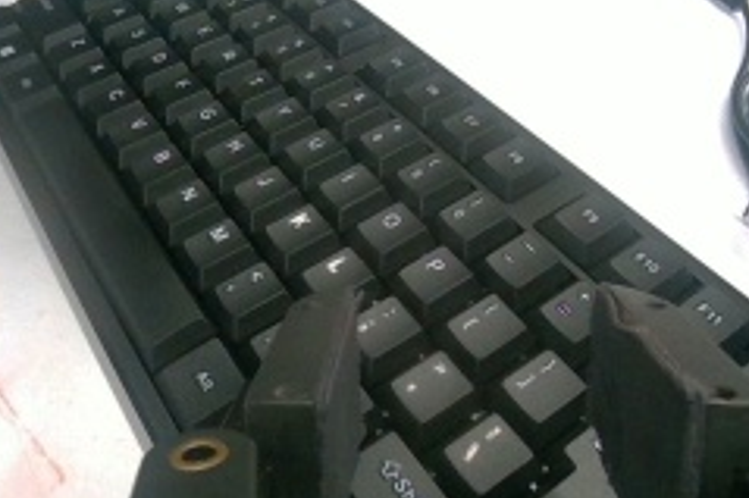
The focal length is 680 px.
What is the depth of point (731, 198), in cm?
20.6
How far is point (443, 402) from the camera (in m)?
0.142
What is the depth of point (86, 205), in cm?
18.6
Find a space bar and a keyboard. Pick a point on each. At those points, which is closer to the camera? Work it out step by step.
Space bar: pixel (161, 314), depth ~ 16.1 cm
Keyboard: pixel (261, 161), depth ~ 19.1 cm
Compare the depths: 16.1 < 19.1
Closer to the camera: space bar
